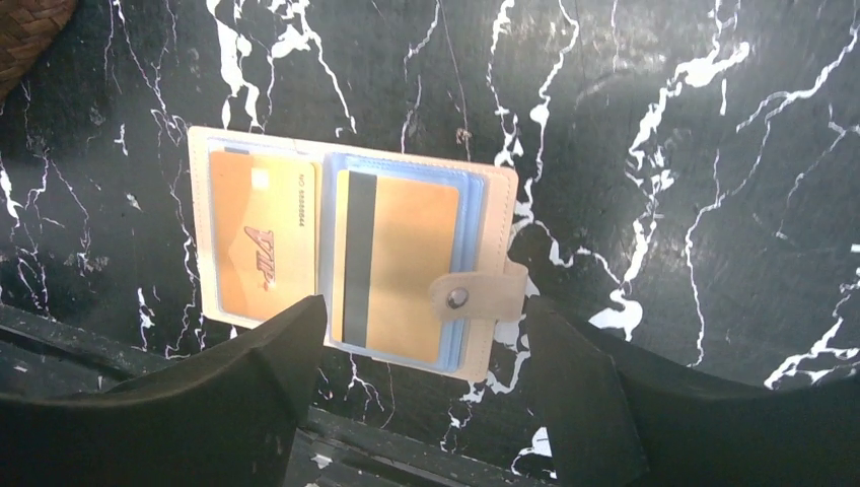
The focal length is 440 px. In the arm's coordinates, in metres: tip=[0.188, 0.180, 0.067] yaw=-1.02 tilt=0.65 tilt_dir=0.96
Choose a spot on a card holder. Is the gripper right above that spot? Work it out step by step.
Card holder: pixel (365, 227)
Going straight down, the gripper lands at: (443, 259)
Error right in the image ≈ -0.036 m
Error up in the image ≈ 0.013 m
Image right, in the arm's axes = (cos(yaw), sin(yaw)) = (cos(-1.02), sin(-1.02)) = (0.523, -0.852)
Image up, in the arm's axes = (-sin(yaw), cos(yaw)) = (0.852, 0.523)
Move = error right × image right + error up × image up = -0.036 × (0.523, -0.852) + 0.013 × (0.852, 0.523) = (-0.008, 0.037) m
Target = tip + move = (0.188, 0.180) + (-0.008, 0.037) = (0.180, 0.217) m
Distance to move = √((-0.008)² + 0.037²) = 0.038 m
Lined up (within 0.02 m)? 0.038 ≥ 0.02, so no
